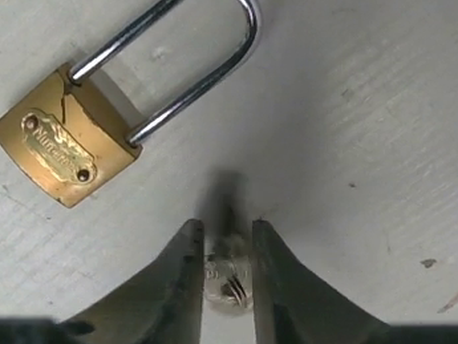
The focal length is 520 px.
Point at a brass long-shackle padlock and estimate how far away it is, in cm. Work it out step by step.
Position in the image: (67, 137)
Opposite edges: (106, 44), (168, 122)
Span in the image = √((168 − 106)² + (122 − 44)²) = 100 px
Physical span ≈ 2.5 cm
Depth = focal length × physical span ÷ span in the image = 520 × 2.5 ÷ 100 = 13.0 cm
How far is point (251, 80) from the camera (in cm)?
13.2
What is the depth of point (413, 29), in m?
0.124
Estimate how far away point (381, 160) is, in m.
0.139
